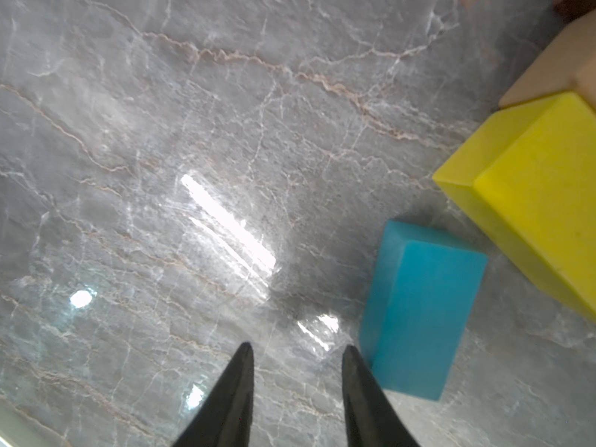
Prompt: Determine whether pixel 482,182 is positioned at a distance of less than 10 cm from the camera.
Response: Yep.

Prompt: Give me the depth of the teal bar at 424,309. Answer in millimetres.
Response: About 81 mm.

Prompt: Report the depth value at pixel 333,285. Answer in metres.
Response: About 0.110 m.

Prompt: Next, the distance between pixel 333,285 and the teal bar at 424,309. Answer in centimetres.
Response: About 3.8 cm.

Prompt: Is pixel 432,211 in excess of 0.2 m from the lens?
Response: Nope.

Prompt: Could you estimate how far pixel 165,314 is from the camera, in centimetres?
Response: About 12.2 cm.

